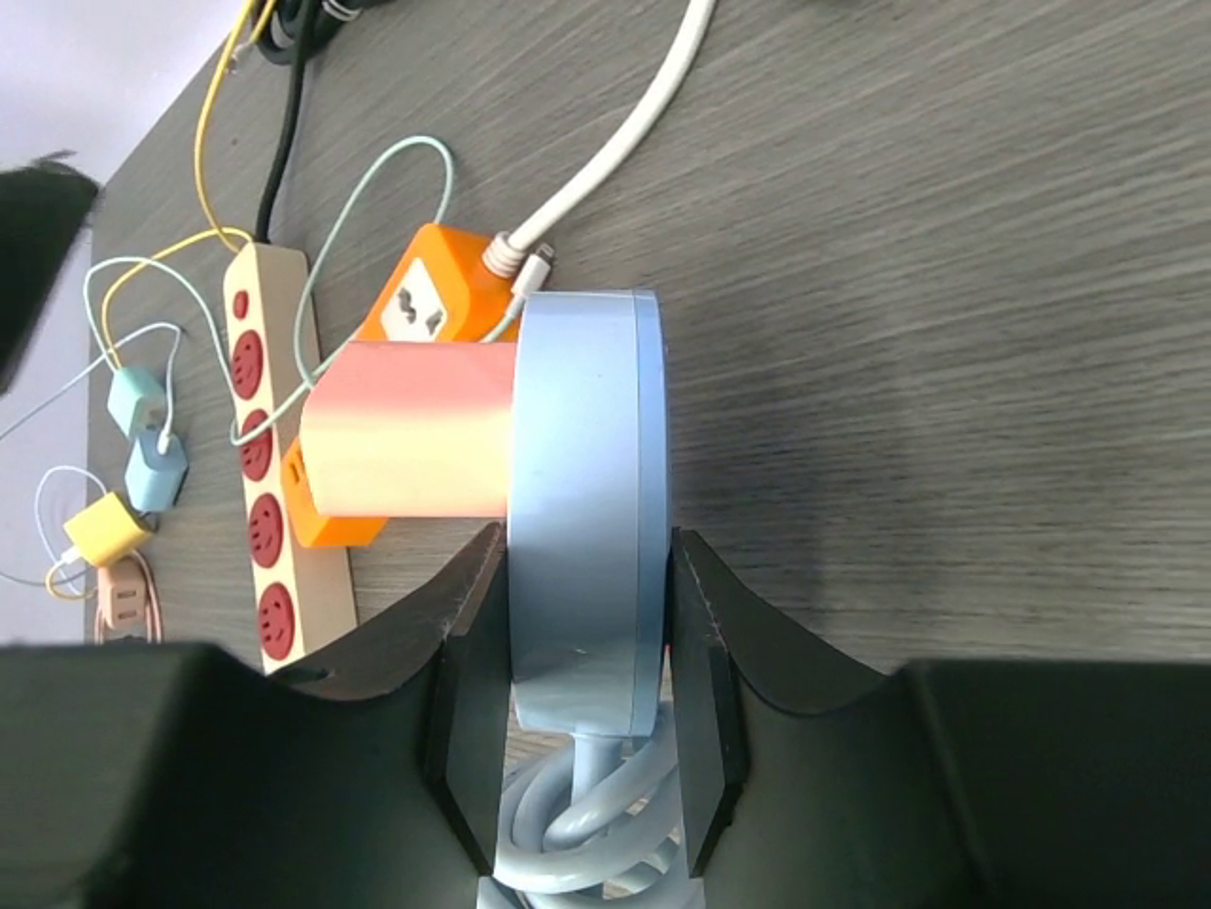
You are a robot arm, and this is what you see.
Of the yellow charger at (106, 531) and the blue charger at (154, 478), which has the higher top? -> The yellow charger is taller.
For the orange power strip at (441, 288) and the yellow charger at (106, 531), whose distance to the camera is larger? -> The yellow charger is the more distant one.
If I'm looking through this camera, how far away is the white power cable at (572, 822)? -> I'd estimate 14.7 cm.
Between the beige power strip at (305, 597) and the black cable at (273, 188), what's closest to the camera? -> Pretty sure it's the beige power strip.
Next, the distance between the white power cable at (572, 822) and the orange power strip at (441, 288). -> ~18.5 cm
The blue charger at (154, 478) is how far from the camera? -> 51.3 cm from the camera.
